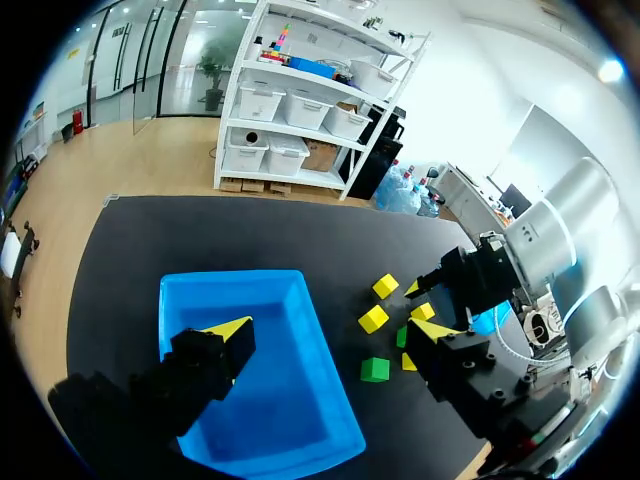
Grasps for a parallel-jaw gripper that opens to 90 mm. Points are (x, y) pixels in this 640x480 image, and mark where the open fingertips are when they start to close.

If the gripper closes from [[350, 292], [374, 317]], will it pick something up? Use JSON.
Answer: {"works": false, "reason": "finger_hits_object"}

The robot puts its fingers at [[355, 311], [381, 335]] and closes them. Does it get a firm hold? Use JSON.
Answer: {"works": true}

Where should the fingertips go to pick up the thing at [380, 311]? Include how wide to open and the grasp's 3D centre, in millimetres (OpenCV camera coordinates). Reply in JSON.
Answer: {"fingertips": [[370, 344], [371, 301]], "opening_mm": 79, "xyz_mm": [68, 125, 320]}

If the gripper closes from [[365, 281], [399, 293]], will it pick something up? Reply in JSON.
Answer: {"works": true}

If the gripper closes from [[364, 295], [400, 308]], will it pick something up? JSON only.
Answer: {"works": false, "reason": "misses"}

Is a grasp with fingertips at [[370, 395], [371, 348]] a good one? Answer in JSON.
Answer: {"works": true}

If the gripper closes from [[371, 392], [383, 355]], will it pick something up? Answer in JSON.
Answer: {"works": true}

